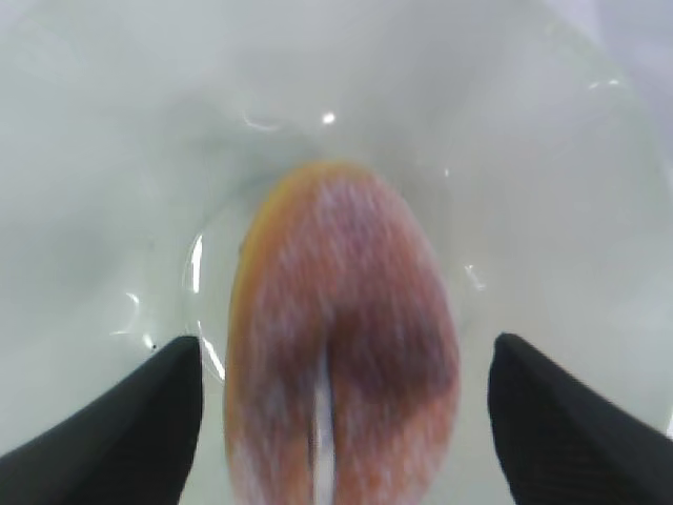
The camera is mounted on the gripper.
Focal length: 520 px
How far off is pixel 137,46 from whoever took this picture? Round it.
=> about 0.13 m
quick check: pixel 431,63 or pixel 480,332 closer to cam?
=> pixel 431,63
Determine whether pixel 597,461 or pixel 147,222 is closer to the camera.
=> pixel 597,461
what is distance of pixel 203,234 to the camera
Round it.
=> about 0.18 m
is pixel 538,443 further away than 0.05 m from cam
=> yes
